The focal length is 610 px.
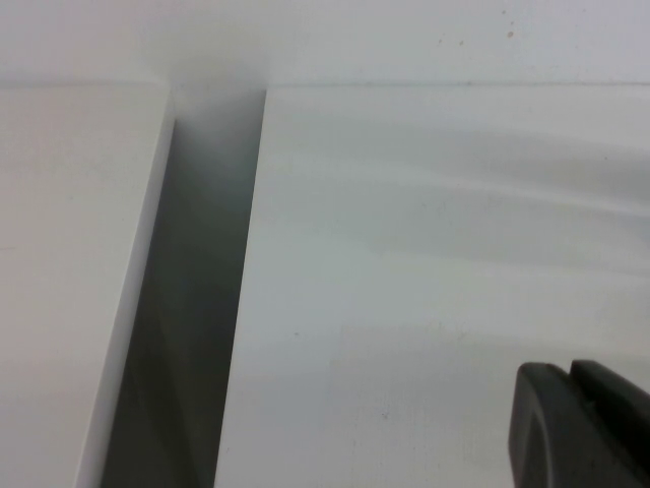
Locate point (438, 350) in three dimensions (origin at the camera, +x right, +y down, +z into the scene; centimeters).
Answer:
(6.3, 5.3, 33.0)

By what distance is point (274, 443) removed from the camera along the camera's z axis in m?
0.29

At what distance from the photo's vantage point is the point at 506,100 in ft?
1.83

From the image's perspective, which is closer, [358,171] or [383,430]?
[383,430]

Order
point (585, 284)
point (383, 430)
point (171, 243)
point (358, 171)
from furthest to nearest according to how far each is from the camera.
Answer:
point (171, 243)
point (358, 171)
point (585, 284)
point (383, 430)

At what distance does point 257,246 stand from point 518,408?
29.3 centimetres

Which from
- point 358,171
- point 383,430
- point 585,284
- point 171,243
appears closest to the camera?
point 383,430

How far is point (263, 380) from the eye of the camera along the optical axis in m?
0.31

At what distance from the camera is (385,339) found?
0.34 meters

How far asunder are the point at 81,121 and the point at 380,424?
370 millimetres

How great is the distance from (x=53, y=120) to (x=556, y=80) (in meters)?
0.45

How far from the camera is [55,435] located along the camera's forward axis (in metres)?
0.29

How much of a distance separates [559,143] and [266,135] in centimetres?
23.7

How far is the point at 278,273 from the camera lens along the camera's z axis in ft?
1.23

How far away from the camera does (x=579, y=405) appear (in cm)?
9.2

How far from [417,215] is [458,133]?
0.403 feet

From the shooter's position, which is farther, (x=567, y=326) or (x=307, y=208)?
(x=307, y=208)

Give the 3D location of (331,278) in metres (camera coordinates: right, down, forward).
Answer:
(0.006, 0.016, 0.372)

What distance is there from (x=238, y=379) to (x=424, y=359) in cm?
9.8

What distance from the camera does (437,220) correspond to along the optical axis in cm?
41.9

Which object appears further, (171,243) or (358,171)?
(171,243)

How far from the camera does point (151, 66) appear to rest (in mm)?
537

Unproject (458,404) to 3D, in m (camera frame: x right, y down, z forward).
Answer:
(0.068, 0.075, 0.304)
